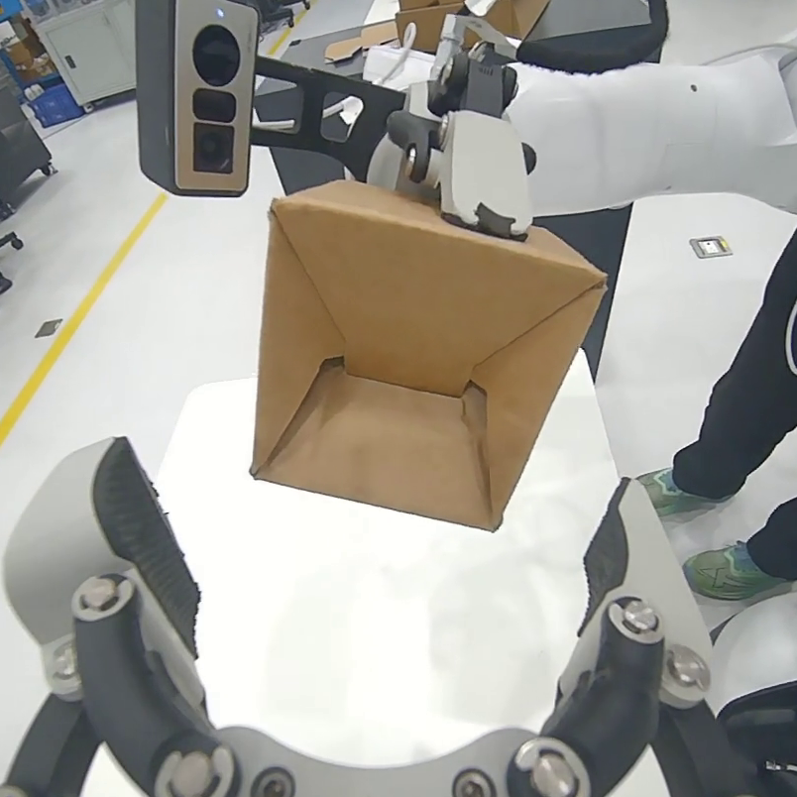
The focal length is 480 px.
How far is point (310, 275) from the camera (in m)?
0.116
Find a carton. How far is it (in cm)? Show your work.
Position in the image: (406, 358)
Edge pixels: (261, 319), (557, 392)
Apparent size = √((557 − 261)² + (392 − 319)²) = 305 px
Physical size ≈ 7.8 cm
Depth = focal length × physical size / apparent size = 480 × 7.8 / 305 = 12.3 cm
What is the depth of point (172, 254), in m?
2.434
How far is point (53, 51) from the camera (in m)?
4.007
